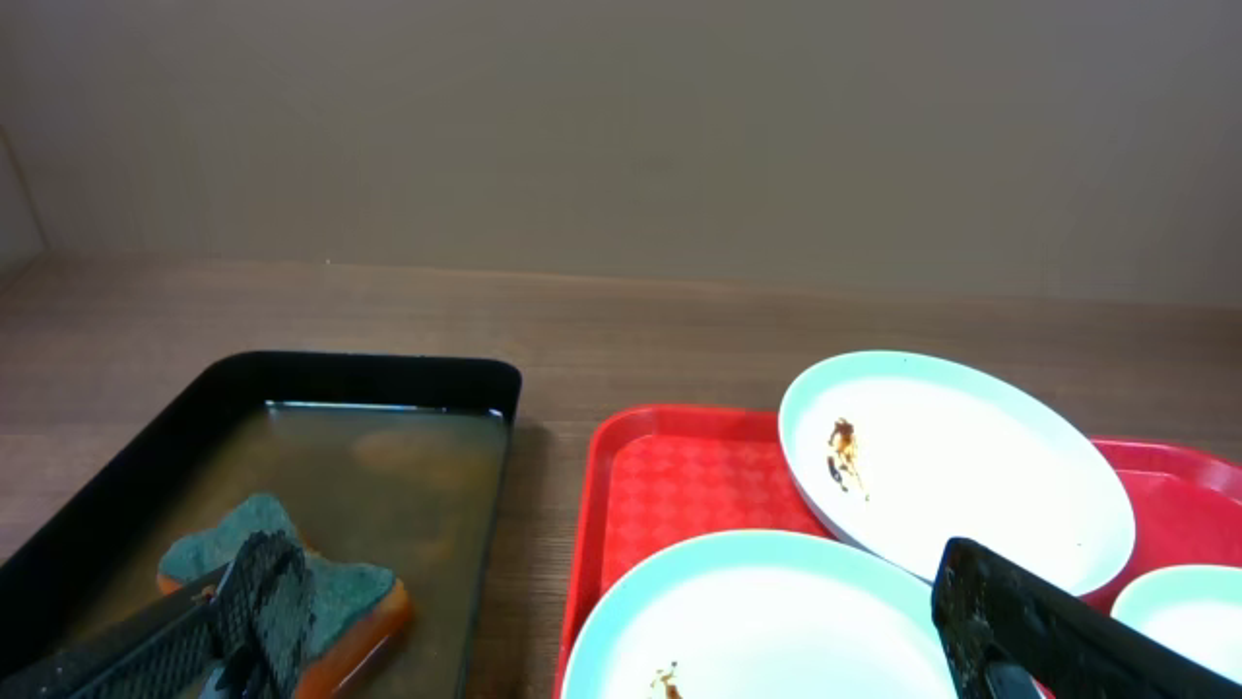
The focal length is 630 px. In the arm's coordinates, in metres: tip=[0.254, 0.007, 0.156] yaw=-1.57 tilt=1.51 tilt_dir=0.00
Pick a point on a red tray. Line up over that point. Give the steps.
Red tray: at (687, 472)
Going straight down, the gripper lands: below the image
Gap right in the image ≈ 0.048 m
Gap up in the image ≈ 0.217 m
Image right, in the arm's axes = (cos(yaw), sin(yaw)) = (cos(-1.57), sin(-1.57)) = (0.001, -1.000)
Image up, in the arm's axes = (-sin(yaw), cos(yaw)) = (1.000, 0.001)
Move = gap right × image right + gap up × image up = 0.048 × (0.001, -1.000) + 0.217 × (1.000, 0.001) = (0.217, -0.048) m
New position = tip + move = (0.254, 0.007) + (0.217, -0.048) = (0.471, -0.041) m
Distance to move = √(0.217² + (-0.048)²) = 0.222 m
Lined up before the move (within 0.02 m)? 0.222 ≥ 0.02, so no
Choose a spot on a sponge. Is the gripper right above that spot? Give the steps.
Sponge: at (359, 602)
Going straight down, the gripper lands: below the image
Gap right in the image ≈ -0.094 m
Gap up in the image ≈ 0.098 m
Image right, in the arm's axes = (cos(yaw), sin(yaw)) = (cos(-1.57), sin(-1.57)) = (0.001, -1.000)
Image up, in the arm's axes = (-sin(yaw), cos(yaw)) = (1.000, 0.001)
Move = gap right × image right + gap up × image up = -0.094 × (0.001, -1.000) + 0.098 × (1.000, 0.001) = (0.098, 0.094) m
New position = tip + move = (0.254, 0.007) + (0.098, 0.094) = (0.352, 0.101) m
Distance to move = √(0.098² + 0.094²) = 0.136 m
Lined up (within 0.02 m)? 0.136 ≥ 0.02, so no
